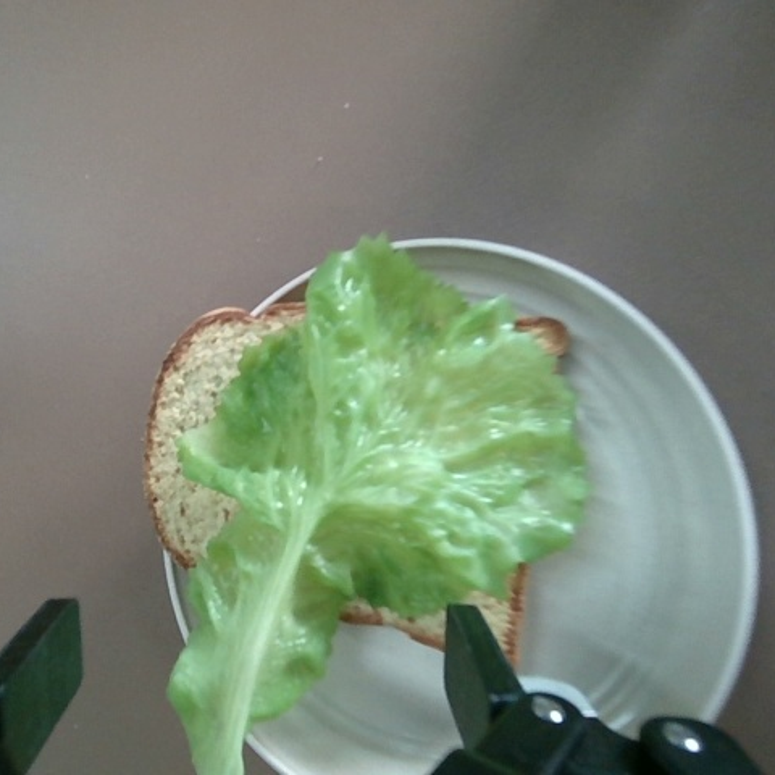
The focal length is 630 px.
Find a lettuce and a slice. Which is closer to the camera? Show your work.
Lettuce: at (418, 438), depth ≈ 19.4 cm
Slice: at (181, 388), depth ≈ 22.8 cm
Depths: 19.4 < 22.8
Closer to the camera: lettuce
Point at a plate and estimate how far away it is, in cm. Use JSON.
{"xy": [661, 551], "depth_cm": 19.6}
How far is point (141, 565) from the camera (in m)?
0.283
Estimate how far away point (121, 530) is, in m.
0.289
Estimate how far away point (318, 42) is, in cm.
27.9
